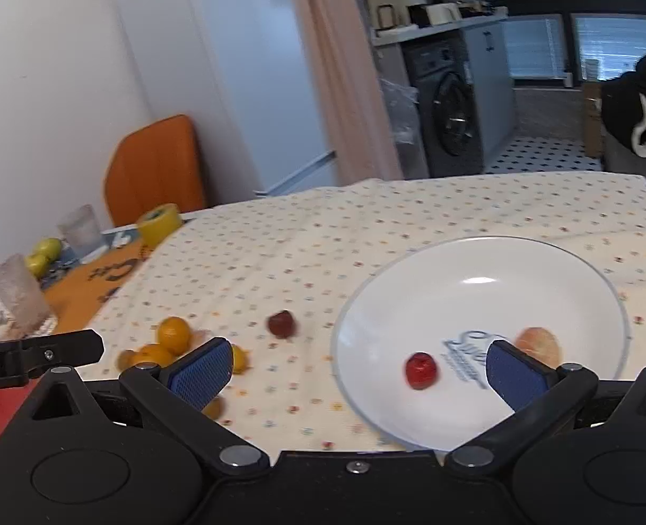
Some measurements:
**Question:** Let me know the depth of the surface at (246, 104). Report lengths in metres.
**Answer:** ~1.047 m.

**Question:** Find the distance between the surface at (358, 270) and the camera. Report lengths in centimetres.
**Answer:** ~41.0 cm.

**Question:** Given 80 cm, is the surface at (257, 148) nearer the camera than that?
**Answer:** No.

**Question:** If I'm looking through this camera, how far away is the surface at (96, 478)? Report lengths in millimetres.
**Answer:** ~47 mm.

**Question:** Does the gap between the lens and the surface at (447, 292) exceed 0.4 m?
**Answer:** No.

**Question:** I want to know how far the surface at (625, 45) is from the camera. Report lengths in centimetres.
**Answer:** ~167.6 cm.

